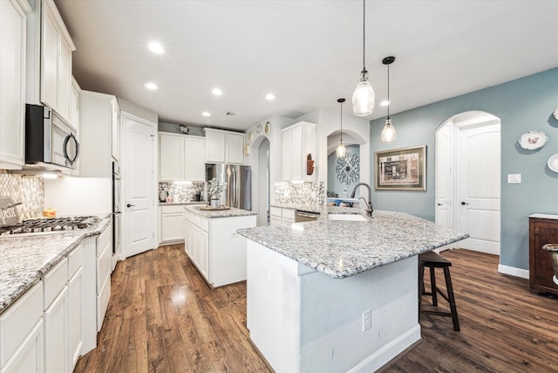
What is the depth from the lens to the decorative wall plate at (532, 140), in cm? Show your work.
Edge pixels: (518, 145), (547, 136)
Actual span parallel to the image plane ~ 37.9 cm
Span in pixels = sqrt((547 - 518)**2 + (145 - 136)**2) = 30 px
Focal length ~ 230 px
Depth = focal length * actual span / span in pixels = 230 * 37.9 / 30 = 290.6 cm
